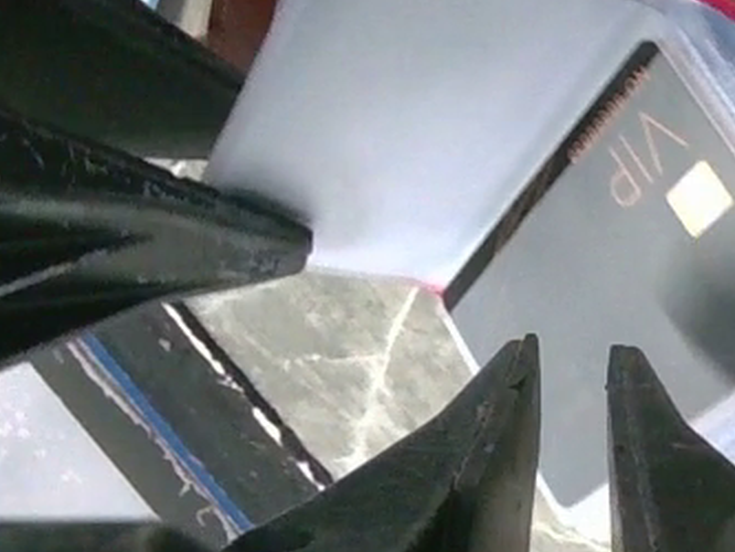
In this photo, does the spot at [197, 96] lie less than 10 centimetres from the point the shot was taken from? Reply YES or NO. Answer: NO
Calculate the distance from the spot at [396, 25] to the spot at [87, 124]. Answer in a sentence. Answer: distance from the spot at [396, 25] to the spot at [87, 124] is roughly 7.3 centimetres
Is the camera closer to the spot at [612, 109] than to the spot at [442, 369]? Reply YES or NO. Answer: YES
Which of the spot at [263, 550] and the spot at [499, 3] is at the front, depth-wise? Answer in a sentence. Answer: For the spot at [263, 550] versus the spot at [499, 3], closer to the camera is the spot at [263, 550].
